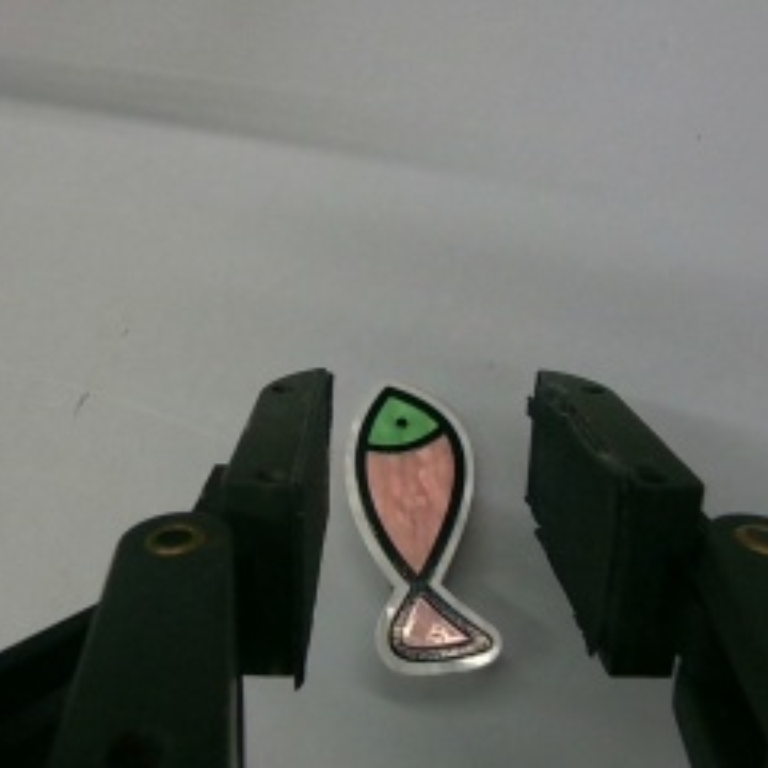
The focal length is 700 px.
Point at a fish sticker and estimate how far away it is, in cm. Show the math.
Position in the image: (411, 459)
Edge pixels: (396, 387), (440, 668)
Apparent size = √((440 − 396)² + (668 − 387)²) = 284 px
Physical size ≈ 5.3 cm
Distance = focal length × physical size ÷ apparent size = 700 × 5.3 ÷ 284 = 13.1 cm
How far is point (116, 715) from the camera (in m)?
0.049
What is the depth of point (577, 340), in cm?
14.2
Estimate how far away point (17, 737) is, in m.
0.060
